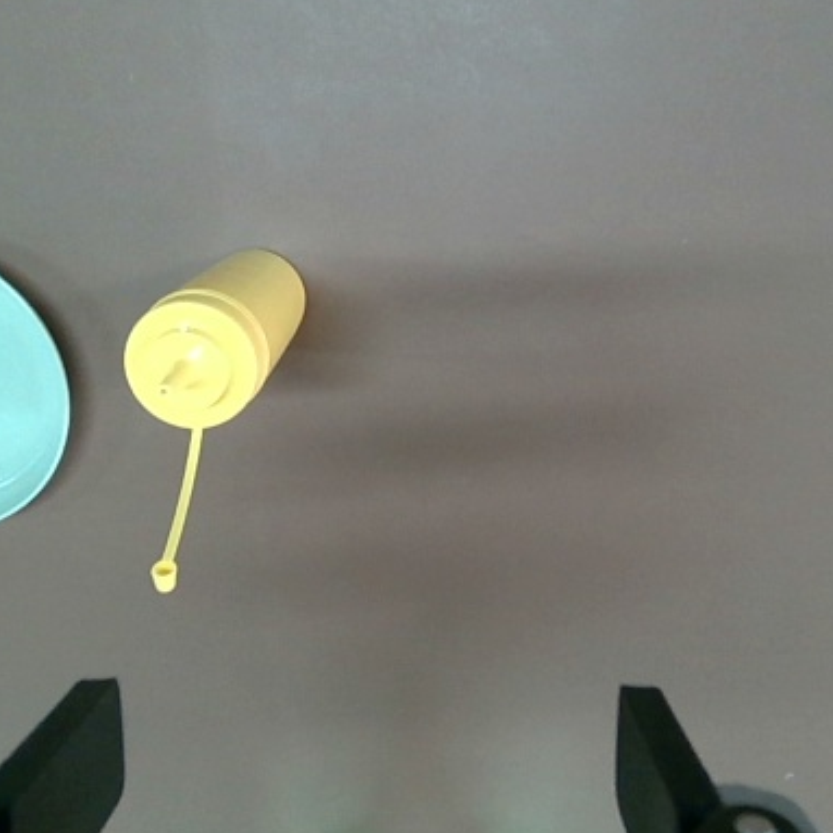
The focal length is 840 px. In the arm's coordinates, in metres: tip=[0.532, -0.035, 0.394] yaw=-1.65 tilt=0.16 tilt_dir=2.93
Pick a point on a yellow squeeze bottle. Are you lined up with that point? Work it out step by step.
Yellow squeeze bottle: at (218, 333)
Spot straight below the gripper: (423, 322)
Offset right in the picture ~ -0.089 m
Offset up in the picture ~ 0.026 m
Picture right, in the arm's axes = (cos(yaw), sin(yaw)) = (cos(-1.65), sin(-1.65)) = (-0.079, -0.997)
Picture up, in the arm's axes = (-sin(yaw), cos(yaw)) = (0.997, -0.079)
Move = offset right * picture right + offset up * picture up = -0.089 * (-0.079, -0.997) + 0.026 * (0.997, -0.079) = (0.033, 0.087) m
Goal = tip + move = (0.532, -0.035) + (0.033, 0.087) = (0.565, 0.052) m
Distance to move = sqrt(0.033**2 + 0.087**2) = 0.093 m
Lined up (within 0.02 m)? 0.093 >= 0.02, so no
